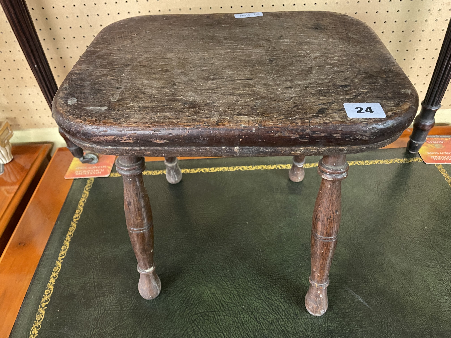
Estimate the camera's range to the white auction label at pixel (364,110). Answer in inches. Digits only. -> 16.5
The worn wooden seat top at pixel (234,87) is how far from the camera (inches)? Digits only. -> 17.8
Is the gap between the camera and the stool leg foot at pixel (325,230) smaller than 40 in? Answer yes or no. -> yes
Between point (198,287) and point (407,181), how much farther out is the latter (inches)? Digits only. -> 5.5
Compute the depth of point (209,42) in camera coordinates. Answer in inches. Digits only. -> 21.1
